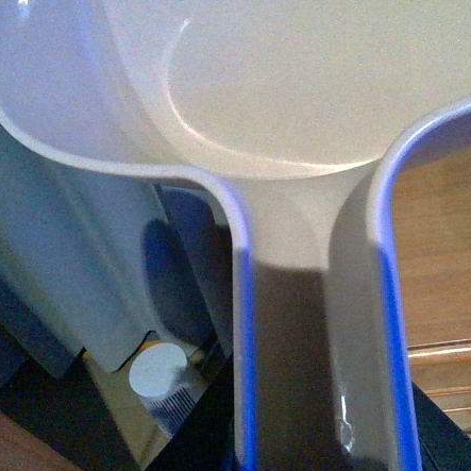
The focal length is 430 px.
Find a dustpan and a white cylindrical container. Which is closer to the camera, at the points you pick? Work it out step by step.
Dustpan: at (288, 108), depth ≈ 16.4 cm
White cylindrical container: at (168, 385), depth ≈ 74.6 cm
Compare the depths: 16.4 < 74.6
Closer: dustpan
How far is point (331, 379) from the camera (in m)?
0.083
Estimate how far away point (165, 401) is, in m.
0.743
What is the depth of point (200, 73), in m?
0.179
